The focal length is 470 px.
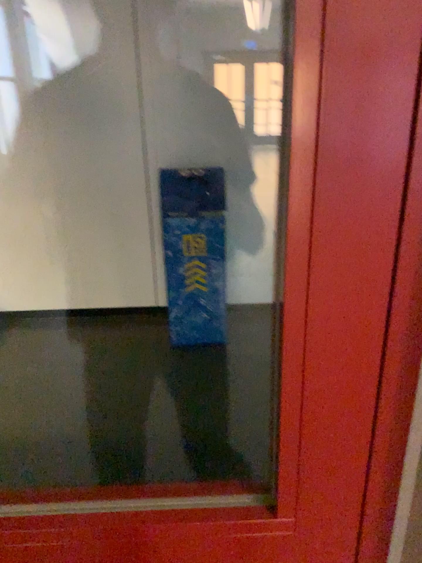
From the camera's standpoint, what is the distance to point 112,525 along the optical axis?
0.50 metres

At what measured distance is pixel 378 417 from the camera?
18.0 inches

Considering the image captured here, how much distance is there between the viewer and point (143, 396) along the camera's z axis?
251cm

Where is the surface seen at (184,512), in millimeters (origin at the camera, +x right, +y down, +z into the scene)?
(-28, 257, 507)

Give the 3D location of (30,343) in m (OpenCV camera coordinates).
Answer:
(-1.18, 0.45, 3.07)

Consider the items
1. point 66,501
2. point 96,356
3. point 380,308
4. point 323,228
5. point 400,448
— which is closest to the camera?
point 323,228

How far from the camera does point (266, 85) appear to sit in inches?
112

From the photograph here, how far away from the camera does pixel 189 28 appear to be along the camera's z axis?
8.92 ft

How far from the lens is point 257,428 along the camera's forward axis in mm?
2258

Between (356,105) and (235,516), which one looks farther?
(235,516)

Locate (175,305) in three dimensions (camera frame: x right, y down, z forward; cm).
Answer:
(-8, 7, 111)

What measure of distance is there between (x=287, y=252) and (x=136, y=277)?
0.69 meters

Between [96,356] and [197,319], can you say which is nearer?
[197,319]

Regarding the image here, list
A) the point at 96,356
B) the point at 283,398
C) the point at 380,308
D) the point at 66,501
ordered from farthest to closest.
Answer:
the point at 96,356
the point at 66,501
the point at 283,398
the point at 380,308

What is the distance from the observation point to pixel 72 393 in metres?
2.53

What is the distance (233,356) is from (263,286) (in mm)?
651

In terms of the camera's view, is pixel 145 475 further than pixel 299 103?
Yes

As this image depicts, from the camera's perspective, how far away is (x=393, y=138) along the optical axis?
1.17 ft

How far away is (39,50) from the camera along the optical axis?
2.75m

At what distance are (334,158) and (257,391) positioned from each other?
2296 millimetres

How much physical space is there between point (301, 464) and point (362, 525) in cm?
11

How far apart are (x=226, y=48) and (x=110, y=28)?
677 mm

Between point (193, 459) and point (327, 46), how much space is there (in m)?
2.00
